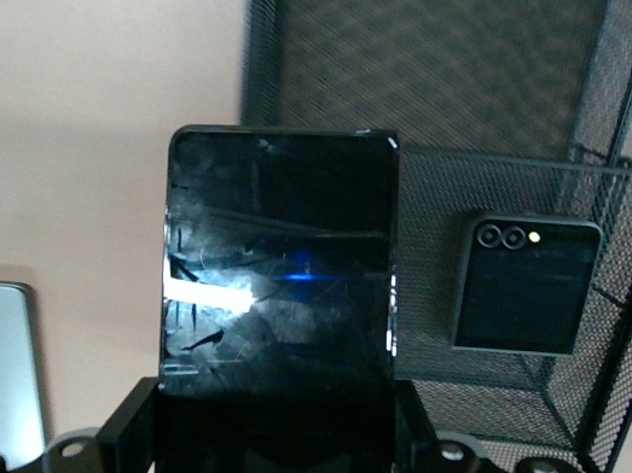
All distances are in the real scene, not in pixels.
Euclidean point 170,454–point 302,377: 4.7 centimeters
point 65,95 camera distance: 37.5 centimeters
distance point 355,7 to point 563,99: 17.7 centimeters
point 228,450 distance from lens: 14.3 centimeters
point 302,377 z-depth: 14.3 centimeters
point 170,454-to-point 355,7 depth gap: 20.4 centimeters
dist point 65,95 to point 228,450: 34.3 centimeters
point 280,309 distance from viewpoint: 14.3 centimeters
